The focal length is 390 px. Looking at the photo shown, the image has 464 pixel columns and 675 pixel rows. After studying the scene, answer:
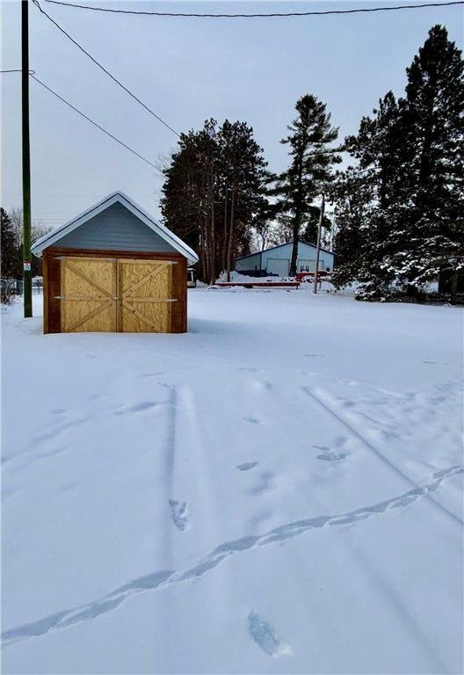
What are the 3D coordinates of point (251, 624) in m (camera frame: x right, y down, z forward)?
(0.08, 1.16, 1.60)

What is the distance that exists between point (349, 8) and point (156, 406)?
29.0ft

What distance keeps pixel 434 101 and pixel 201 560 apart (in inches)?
1000

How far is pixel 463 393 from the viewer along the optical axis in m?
5.01

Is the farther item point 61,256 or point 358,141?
point 358,141

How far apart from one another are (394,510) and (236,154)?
3275 cm

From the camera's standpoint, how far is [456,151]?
20266 mm

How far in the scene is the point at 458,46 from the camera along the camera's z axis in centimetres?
2016

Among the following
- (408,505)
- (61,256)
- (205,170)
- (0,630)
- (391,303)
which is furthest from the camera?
(205,170)

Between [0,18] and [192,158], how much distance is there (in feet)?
74.2

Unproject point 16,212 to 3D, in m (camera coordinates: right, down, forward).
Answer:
(-32.55, -18.90, 59.56)

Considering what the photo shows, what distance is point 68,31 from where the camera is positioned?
1071 cm

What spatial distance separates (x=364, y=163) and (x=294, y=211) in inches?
438

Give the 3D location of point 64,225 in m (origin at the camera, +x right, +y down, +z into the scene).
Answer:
(-3.45, -2.31, 8.14)

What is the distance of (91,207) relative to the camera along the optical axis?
8.22m

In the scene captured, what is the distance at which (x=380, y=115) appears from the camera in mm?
22516

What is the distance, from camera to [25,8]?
390 inches

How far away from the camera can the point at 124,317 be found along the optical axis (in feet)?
29.1

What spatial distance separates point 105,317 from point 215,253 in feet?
100

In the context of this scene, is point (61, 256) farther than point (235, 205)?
No

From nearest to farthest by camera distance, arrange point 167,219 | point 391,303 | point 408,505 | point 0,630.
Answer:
point 0,630 < point 408,505 < point 391,303 < point 167,219

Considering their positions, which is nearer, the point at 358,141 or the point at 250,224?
the point at 358,141

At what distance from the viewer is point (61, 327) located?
8.59 m
